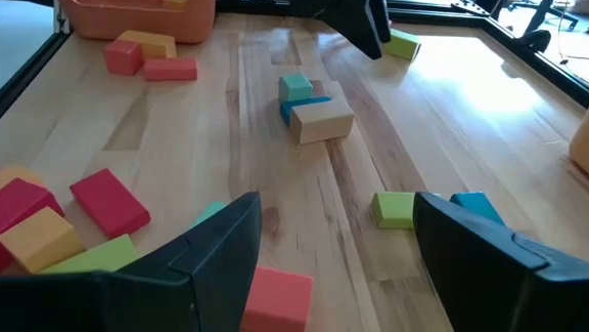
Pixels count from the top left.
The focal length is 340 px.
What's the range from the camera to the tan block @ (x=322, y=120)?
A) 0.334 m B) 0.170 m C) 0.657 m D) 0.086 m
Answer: A
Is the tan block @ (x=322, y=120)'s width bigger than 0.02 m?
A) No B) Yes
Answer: B
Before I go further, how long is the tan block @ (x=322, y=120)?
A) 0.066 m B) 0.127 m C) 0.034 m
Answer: A
